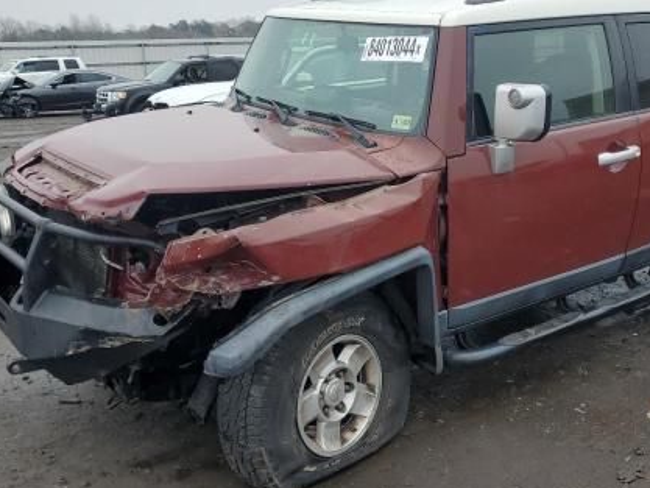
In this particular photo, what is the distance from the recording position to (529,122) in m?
3.30

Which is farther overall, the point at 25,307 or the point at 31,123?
the point at 31,123

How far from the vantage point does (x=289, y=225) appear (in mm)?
3046

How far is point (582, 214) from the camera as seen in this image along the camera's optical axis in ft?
13.1

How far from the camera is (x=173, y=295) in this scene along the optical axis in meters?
2.96

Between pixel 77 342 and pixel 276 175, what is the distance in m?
0.98

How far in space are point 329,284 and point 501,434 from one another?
126 cm

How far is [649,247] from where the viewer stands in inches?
179

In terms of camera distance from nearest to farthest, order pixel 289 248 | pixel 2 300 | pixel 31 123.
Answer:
pixel 289 248 → pixel 2 300 → pixel 31 123

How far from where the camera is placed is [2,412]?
14.1 feet

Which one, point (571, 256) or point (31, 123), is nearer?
point (571, 256)

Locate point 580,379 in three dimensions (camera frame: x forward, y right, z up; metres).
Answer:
(4.34, 1.40, -0.75)

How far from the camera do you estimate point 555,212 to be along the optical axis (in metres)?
3.88

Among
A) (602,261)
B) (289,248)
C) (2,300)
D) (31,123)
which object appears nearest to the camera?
(289,248)

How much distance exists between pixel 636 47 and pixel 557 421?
203cm

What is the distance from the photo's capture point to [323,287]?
3.19m

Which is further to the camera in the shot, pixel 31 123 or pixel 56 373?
pixel 31 123

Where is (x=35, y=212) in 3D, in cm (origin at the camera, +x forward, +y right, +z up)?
(355, -123, 14)

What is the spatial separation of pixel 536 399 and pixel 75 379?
226cm

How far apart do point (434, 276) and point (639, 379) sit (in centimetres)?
160

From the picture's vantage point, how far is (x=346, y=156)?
11.3 feet

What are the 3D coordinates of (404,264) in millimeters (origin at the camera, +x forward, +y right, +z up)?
(3339, 332, -84)

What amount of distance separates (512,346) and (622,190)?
110cm
